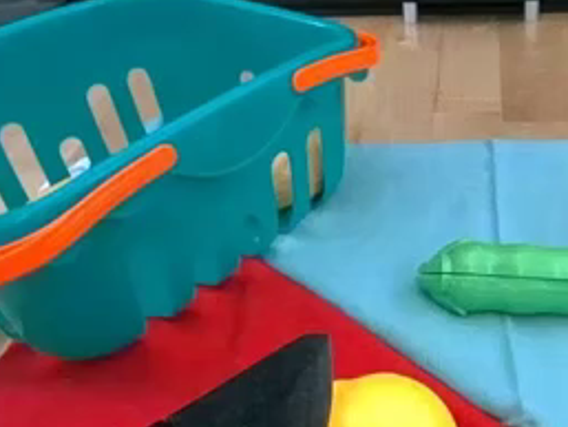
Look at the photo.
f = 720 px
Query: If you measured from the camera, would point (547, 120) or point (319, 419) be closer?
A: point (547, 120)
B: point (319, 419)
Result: B
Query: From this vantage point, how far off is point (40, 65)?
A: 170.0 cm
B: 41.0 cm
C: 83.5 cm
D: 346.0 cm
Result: B
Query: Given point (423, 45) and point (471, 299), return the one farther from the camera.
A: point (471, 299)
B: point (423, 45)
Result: B
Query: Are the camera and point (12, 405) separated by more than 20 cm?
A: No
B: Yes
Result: B
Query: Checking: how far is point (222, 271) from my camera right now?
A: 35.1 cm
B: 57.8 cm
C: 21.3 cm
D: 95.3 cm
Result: A
